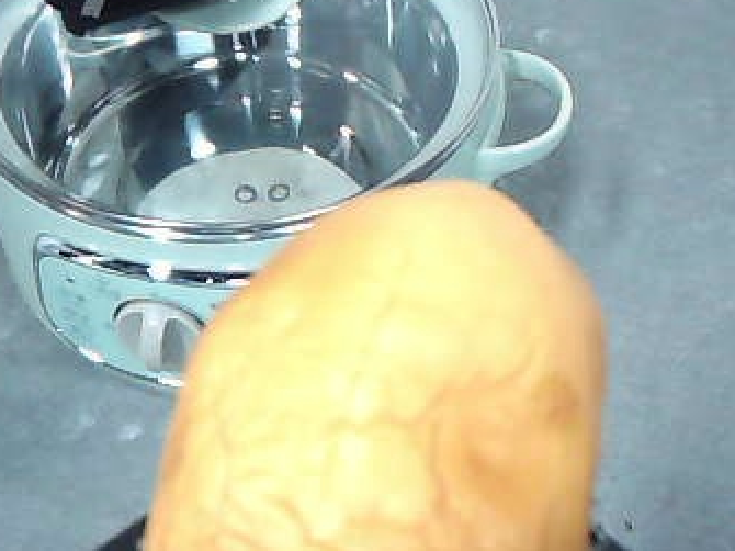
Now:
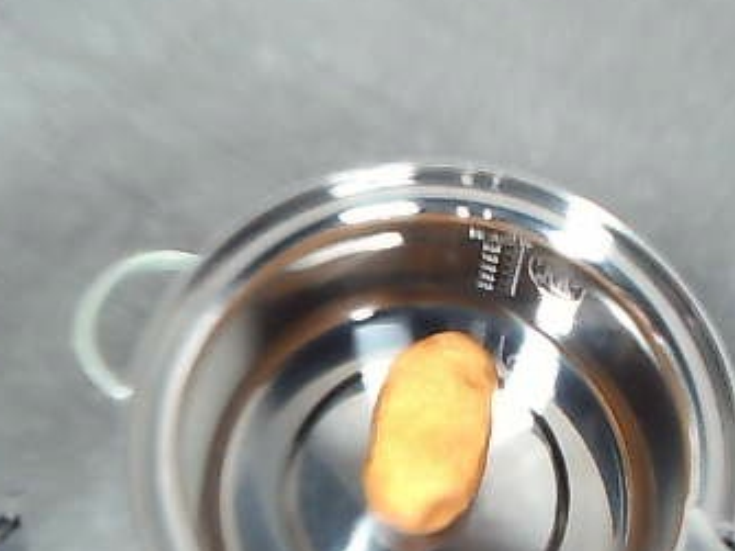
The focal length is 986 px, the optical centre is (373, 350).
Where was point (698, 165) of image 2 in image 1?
out of view
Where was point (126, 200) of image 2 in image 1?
out of view
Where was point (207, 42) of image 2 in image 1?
out of view
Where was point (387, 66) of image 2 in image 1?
out of view
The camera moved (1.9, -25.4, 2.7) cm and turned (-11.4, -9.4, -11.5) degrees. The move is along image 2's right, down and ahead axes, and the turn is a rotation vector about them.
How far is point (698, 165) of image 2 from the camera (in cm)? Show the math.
In image 1: out of view, so can't triangulate
Depth by eye ≈ 57.9 cm
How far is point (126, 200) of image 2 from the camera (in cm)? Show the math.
In image 1: out of view, so can't triangulate
Depth by eye ≈ 57.9 cm
